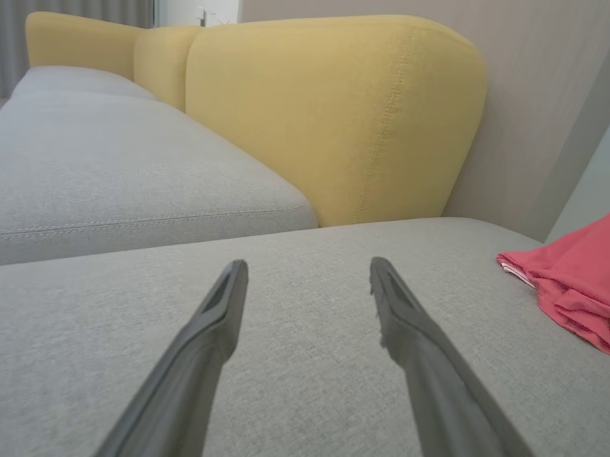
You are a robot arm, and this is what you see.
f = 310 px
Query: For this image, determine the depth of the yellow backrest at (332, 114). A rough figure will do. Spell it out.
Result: sixty centimetres
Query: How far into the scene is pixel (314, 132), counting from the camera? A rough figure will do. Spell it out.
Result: sixty-four centimetres
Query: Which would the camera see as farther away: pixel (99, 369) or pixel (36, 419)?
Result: pixel (99, 369)
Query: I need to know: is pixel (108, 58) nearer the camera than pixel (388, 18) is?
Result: no
